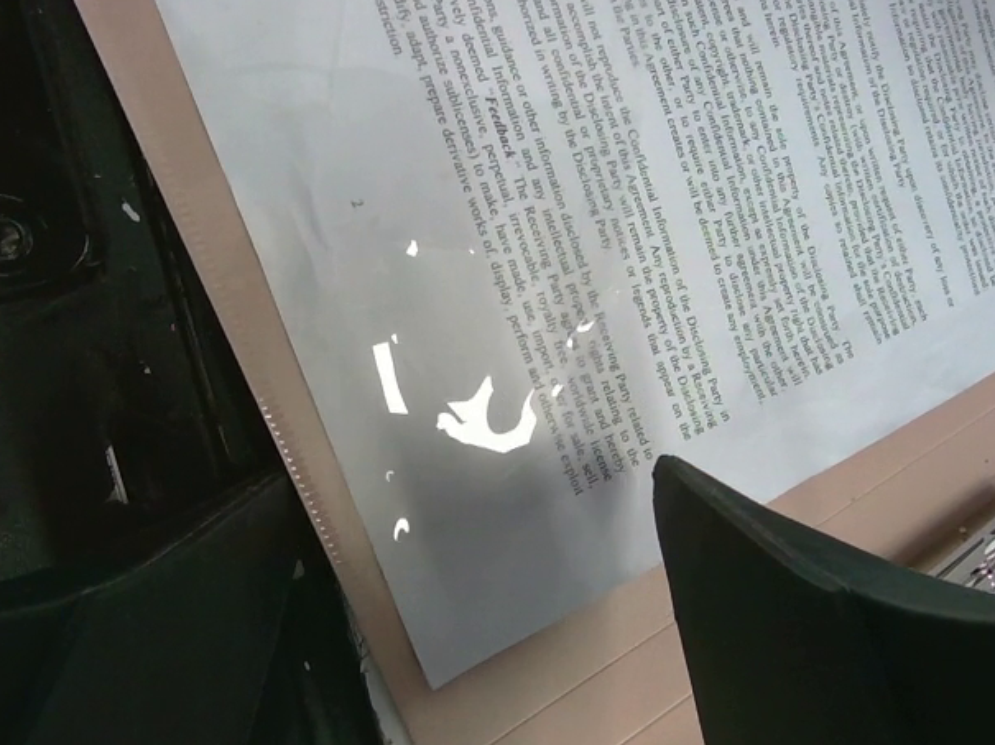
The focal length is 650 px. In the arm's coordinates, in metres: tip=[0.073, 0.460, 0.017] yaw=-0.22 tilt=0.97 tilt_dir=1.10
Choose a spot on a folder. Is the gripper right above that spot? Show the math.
Folder: pixel (589, 696)
Where the gripper would land: (474, 473)
Gap right in the image ≈ 0.031 m
Gap up in the image ≈ -0.057 m
Image right, in the arm's axes = (cos(yaw), sin(yaw)) = (cos(-0.22), sin(-0.22)) = (0.976, -0.218)
Image up, in the arm's axes = (-sin(yaw), cos(yaw)) = (0.218, 0.976)
Move = gap right × image right + gap up × image up = 0.031 × (0.976, -0.218) + (-0.057) × (0.218, 0.976) = (0.018, -0.062) m
Goal = tip + move = (0.073, 0.460) + (0.018, -0.062) = (0.091, 0.398) m
Distance to move = √(0.018² + (-0.062)²) = 0.065 m
Lined up (within 0.02 m)? 0.065 ≥ 0.02, so no
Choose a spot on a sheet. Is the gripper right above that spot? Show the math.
Sheet: pixel (578, 234)
Where the gripper would land: (474, 473)
Gap right in the image ≈ 0.026 m
Gap up in the image ≈ 0.058 m
Image right, in the arm's axes = (cos(yaw), sin(yaw)) = (cos(-0.22), sin(-0.22)) = (0.976, -0.218)
Image up, in the arm's axes = (-sin(yaw), cos(yaw)) = (0.218, 0.976)
Move = gap right × image right + gap up × image up = 0.026 × (0.976, -0.218) + 0.058 × (0.218, 0.976) = (0.038, 0.051) m
Goal = tip + move = (0.073, 0.460) + (0.038, 0.051) = (0.111, 0.511) m
Distance to move = √(0.038² + 0.051²) = 0.064 m
Lined up (within 0.02 m)? 0.064 ≥ 0.02, so no
